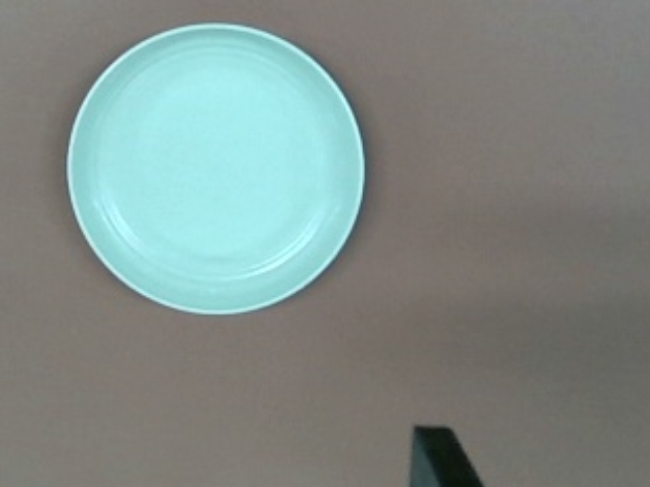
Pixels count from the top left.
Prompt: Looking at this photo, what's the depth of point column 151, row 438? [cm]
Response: About 61.3 centimeters.

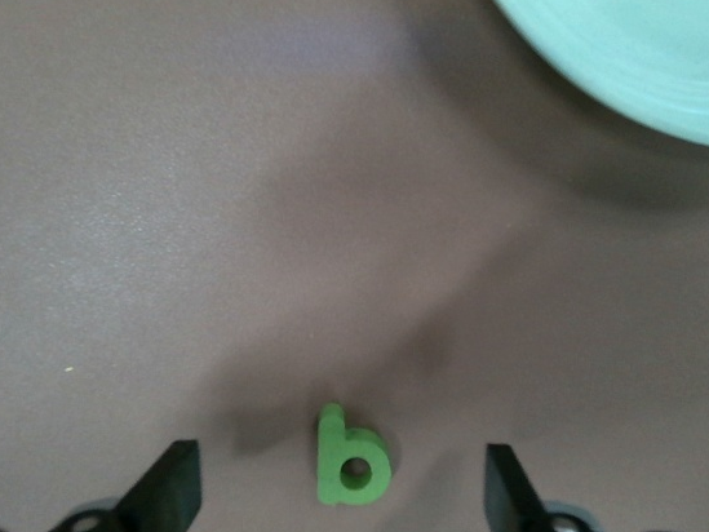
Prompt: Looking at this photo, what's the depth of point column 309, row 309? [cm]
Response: About 16.3 centimeters.

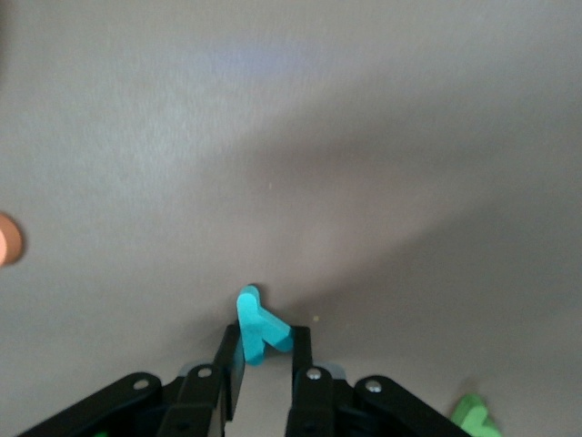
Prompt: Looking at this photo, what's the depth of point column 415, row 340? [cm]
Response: About 16.1 centimeters.

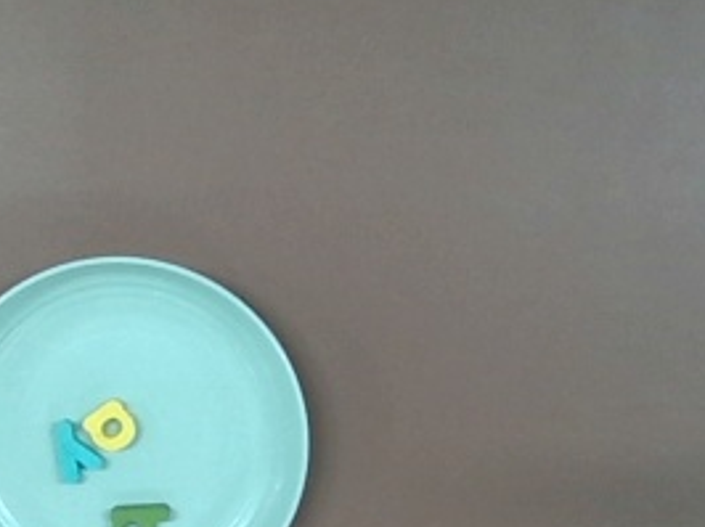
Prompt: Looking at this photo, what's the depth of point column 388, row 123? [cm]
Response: About 56.0 centimeters.

